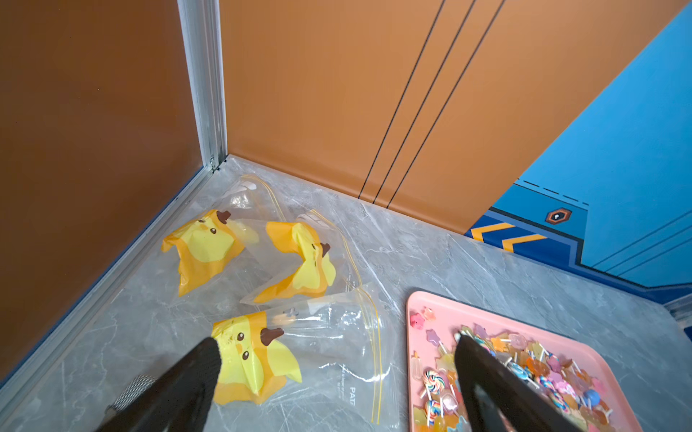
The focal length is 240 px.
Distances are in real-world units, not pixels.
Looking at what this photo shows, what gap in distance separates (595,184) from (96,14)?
0.78 meters

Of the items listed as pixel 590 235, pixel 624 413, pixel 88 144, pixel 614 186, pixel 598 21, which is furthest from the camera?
pixel 590 235

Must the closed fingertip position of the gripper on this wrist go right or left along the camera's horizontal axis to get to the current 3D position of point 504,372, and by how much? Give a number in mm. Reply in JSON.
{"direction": "right", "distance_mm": 51}

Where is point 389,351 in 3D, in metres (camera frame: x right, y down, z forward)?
(0.073, 0.189, 0.350)

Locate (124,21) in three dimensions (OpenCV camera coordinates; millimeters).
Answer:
(-247, -207, 279)

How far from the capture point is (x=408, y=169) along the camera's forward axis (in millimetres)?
508

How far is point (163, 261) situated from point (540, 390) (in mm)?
560

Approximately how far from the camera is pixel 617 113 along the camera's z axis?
37.9 cm

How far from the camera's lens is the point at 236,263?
37.1 cm

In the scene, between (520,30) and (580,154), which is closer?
(520,30)

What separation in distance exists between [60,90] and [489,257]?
710mm

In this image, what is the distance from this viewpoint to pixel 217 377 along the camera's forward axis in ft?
0.30

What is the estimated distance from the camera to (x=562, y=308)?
50.2 centimetres

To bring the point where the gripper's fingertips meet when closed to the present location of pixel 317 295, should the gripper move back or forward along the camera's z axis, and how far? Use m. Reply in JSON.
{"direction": "forward", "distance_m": 0.177}

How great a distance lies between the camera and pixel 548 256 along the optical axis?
1.965 feet

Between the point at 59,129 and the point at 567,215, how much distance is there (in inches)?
32.19

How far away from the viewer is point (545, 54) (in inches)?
13.62

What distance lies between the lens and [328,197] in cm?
52.2

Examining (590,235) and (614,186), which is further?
(590,235)

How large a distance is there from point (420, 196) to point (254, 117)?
387mm

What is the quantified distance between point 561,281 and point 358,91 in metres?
0.61

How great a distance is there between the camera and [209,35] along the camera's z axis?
39.1 cm

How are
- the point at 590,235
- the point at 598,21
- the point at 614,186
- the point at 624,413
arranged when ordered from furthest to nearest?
the point at 590,235, the point at 614,186, the point at 624,413, the point at 598,21

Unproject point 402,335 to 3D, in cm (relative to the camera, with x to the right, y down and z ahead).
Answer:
(9.8, 17.6, 37.1)

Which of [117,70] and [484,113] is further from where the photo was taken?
[484,113]

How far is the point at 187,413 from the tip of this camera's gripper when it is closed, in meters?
0.05

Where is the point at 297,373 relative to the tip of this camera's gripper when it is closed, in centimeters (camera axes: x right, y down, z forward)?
(-4.1, 9.8, 14.2)
